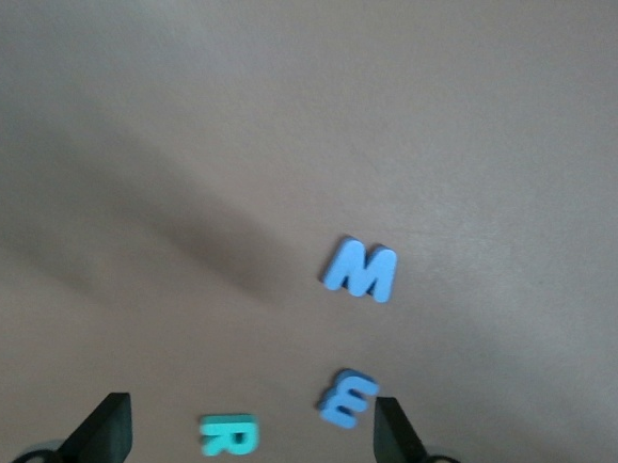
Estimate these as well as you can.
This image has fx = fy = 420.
To be level with the blue letter at x=363, y=276, the gripper must still advance 0.072 meters.
In its own frame, the gripper should go toward the blue letter at x=363, y=276 by 0.057 meters to the right and 0.047 meters up.
